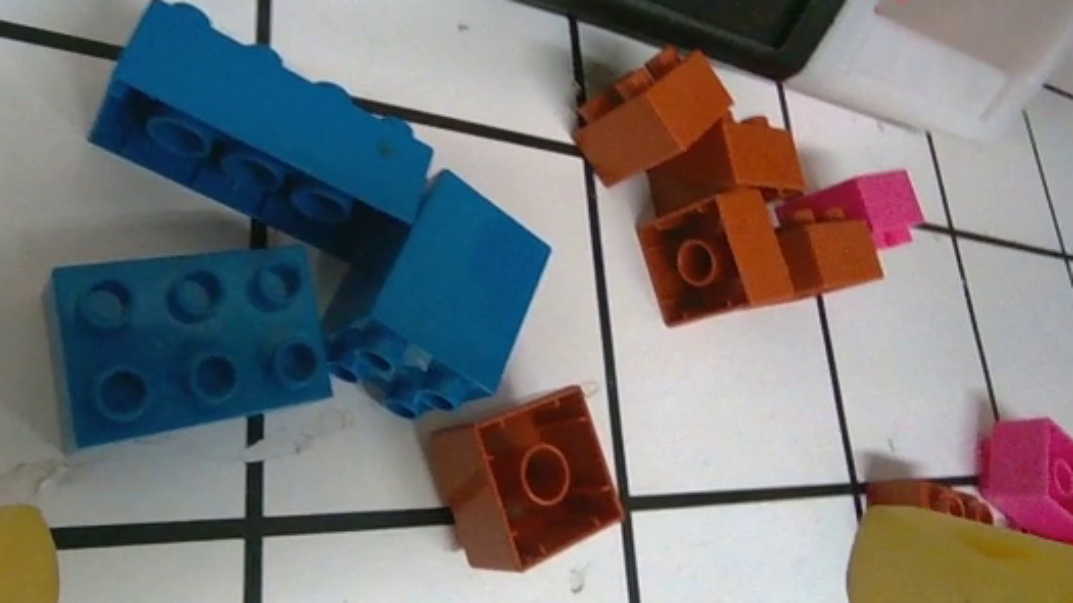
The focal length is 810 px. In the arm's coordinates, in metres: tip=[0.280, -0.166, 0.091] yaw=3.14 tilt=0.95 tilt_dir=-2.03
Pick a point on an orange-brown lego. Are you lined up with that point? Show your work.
Orange-brown lego: at (526, 483)
Spot straight below the gripper: (228, 547)
Error right in the picture ≈ 0.057 m
Error up in the picture ≈ 0.013 m
Picture right, in the arm's axes = (cos(yaw), sin(yaw)) = (cos(3.14), sin(3.14)) = (-1.000, 0.002)
Picture up, in the arm's axes = (-sin(yaw), cos(yaw)) = (-0.002, -1.000)
Move = error right × picture right + error up × picture up = 0.057 × (-1.000, 0.002) + 0.013 × (-0.002, -1.000) = (-0.057, -0.013) m
New position = tip + move = (0.280, -0.166) + (-0.057, -0.013) = (0.223, -0.179) m
Distance to move = √((-0.057)² + (-0.013)²) = 0.058 m
Lined up (within 0.02 m)? 0.058 ≥ 0.02, so no
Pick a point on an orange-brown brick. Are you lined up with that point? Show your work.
Orange-brown brick: at (712, 252)
Spot straight below the gripper: (228, 547)
Error right in the picture ≈ 0.121 m
Error up in the picture ≈ 0.077 m
Picture right, in the arm's axes = (cos(yaw), sin(yaw)) = (cos(3.14), sin(3.14)) = (-1.000, 0.002)
Picture up, in the arm's axes = (-sin(yaw), cos(yaw)) = (-0.002, -1.000)
Move = error right × picture right + error up × picture up = 0.121 × (-1.000, 0.002) + 0.077 × (-0.002, -1.000) = (-0.121, -0.077) m
New position = tip + move = (0.280, -0.166) + (-0.121, -0.077) = (0.159, -0.243) m
Distance to move = √((-0.121)² + (-0.077)²) = 0.143 m
Lined up (within 0.02 m)? 0.143 ≥ 0.02, so no
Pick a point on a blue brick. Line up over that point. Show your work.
Blue brick: at (166, 344)
Spot straight below the gripper: (228, 547)
Error right in the picture ≈ -0.020 m
Error up in the picture ≈ 0.035 m
Picture right, in the arm's axes = (cos(yaw), sin(yaw)) = (cos(3.14), sin(3.14)) = (-1.000, 0.002)
Picture up, in the arm's axes = (-sin(yaw), cos(yaw)) = (-0.002, -1.000)
Move = error right × picture right + error up × picture up = -0.020 × (-1.000, 0.002) + 0.035 × (-0.002, -1.000) = (0.020, -0.035) m
New position = tip + move = (0.280, -0.166) + (0.020, -0.035) = (0.300, -0.201) m
Distance to move = √(0.020² + (-0.035)²) = 0.040 m
Lined up already (within 0.02 m)? 0.040 ≥ 0.02, so no
